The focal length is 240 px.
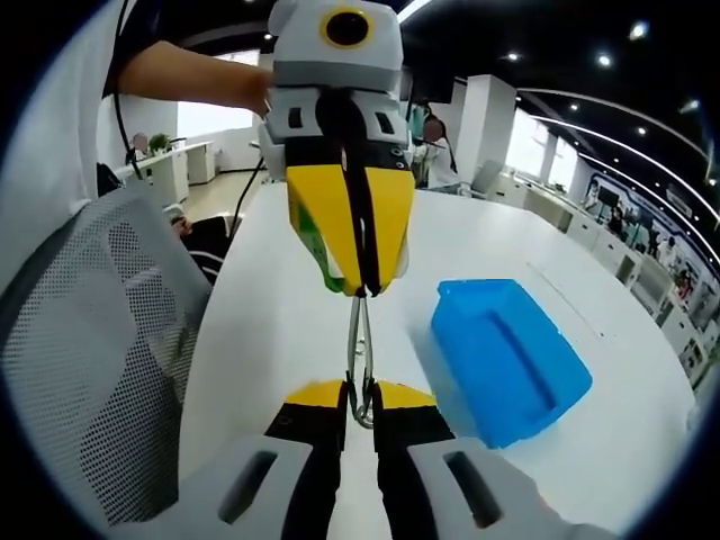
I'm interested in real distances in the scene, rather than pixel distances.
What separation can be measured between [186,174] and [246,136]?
1.411 meters

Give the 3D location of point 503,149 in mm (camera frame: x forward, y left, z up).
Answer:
(3344, -2586, 2309)

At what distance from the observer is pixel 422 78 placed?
132.5 cm

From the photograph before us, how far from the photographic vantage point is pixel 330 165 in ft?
0.282

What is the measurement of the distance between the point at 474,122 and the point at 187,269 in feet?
14.787

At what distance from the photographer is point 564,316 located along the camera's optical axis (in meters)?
0.286

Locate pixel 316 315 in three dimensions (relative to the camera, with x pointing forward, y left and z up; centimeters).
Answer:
(24.3, 4.7, -4.2)

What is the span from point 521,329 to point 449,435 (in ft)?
0.765

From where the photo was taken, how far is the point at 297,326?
0.226 m

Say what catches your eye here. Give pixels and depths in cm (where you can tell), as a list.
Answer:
- tweezers (360, 338)
- container (462, 361): 18.7 cm

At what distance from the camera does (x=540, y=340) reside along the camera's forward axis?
0.203 m

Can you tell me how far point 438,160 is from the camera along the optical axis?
1.876 m

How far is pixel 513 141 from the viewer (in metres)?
3.595

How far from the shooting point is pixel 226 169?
11.593 ft

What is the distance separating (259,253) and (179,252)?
127 mm

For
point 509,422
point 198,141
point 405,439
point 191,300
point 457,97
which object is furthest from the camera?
point 457,97

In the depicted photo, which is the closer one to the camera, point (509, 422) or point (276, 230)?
point (509, 422)

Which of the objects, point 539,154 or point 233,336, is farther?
point 539,154
